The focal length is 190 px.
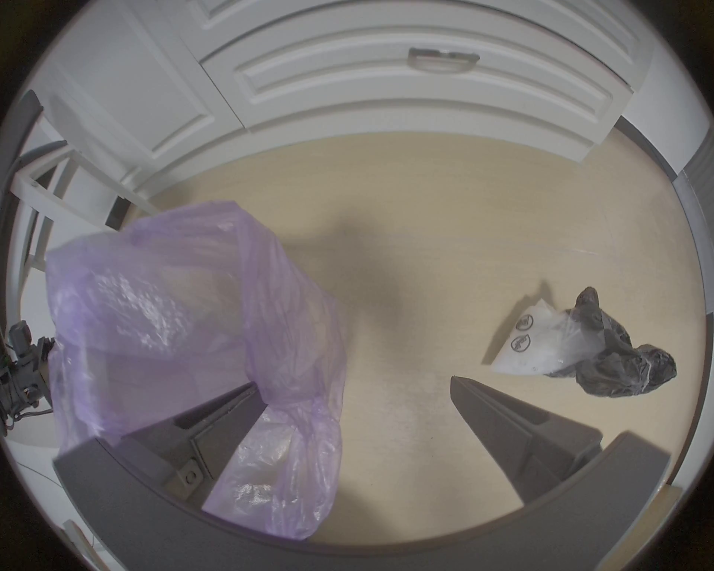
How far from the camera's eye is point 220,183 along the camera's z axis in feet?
1.312

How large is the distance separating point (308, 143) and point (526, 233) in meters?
0.470

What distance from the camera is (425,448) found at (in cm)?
19.6

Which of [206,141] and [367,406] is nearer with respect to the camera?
[367,406]

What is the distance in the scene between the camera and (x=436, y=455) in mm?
190

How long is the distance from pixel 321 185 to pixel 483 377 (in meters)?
0.399

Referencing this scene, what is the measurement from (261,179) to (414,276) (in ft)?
1.241

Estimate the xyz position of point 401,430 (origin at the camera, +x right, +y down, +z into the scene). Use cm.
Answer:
(5.7, 18.5, 20.9)

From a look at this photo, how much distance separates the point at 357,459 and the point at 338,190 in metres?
0.417

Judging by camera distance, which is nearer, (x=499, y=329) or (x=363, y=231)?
(x=499, y=329)

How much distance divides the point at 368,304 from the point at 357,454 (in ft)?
0.682

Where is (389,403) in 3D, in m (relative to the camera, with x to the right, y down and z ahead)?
(0.042, 0.151, 0.222)

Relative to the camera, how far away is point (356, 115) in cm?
30.2

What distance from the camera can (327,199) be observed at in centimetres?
31.7

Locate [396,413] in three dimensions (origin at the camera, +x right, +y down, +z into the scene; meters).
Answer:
(0.050, 0.163, 0.217)

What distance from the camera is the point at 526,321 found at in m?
0.188

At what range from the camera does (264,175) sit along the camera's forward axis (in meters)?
0.369

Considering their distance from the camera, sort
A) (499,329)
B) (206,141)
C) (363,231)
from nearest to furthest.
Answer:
(499,329) < (363,231) < (206,141)

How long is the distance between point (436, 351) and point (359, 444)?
0.528ft

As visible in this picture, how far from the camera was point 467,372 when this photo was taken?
0.214 m

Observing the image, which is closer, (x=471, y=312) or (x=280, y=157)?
(x=471, y=312)

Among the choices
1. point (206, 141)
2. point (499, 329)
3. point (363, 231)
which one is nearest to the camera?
point (499, 329)

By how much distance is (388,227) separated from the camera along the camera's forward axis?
283 millimetres
